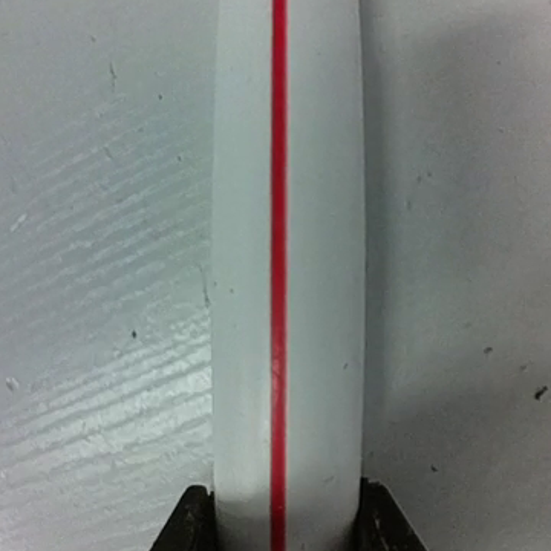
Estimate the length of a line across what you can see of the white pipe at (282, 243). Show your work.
Real size ≈ 2.7 cm
Edge pixels: (213, 243), (363, 243)
Apparent size = 363 - 213 = 150 px
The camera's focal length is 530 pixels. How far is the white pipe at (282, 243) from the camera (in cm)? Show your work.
Distance from the camera = focal length · real size / apparent size = 530 · 2.7 / 150 = 9.5 cm
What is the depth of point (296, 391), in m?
0.091
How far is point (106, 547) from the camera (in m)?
0.103
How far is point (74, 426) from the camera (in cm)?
10.5
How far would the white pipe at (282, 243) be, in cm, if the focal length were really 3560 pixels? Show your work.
Distance from the camera = focal length · real size / apparent size = 3560 · 2.7 / 150 = 64.1 cm
